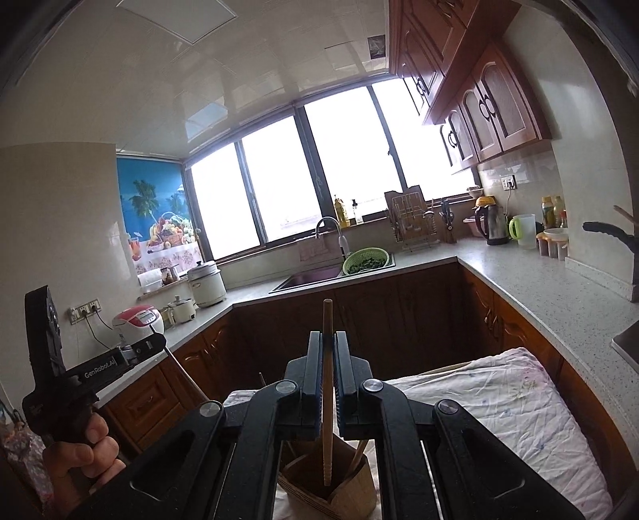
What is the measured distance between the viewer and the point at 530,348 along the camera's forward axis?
482mm

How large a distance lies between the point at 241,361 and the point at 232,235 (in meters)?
1.30

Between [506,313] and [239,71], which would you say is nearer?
[506,313]

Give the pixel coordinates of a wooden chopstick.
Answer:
(328,400)

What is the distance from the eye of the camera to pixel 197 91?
3.813 ft

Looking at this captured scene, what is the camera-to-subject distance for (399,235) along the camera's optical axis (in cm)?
157.9

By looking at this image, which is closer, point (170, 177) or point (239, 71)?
point (239, 71)

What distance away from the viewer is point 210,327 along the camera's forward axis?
1.32 meters

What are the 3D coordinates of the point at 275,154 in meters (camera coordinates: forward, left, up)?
(2.015, 0.443, 1.086)

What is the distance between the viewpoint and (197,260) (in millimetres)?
2234

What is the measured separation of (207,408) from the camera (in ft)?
0.20

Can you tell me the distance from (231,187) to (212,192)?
24.4 cm

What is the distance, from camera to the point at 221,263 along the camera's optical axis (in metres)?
2.21

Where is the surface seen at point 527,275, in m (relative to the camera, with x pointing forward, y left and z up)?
(0.646, -0.713, -0.004)

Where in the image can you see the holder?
(344, 492)

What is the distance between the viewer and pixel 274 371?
164.4 centimetres

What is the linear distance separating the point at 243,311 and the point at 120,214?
1196 millimetres

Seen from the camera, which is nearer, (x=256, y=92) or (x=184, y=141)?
(x=256, y=92)

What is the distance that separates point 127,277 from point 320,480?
1752 mm

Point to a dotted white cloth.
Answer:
(519, 408)
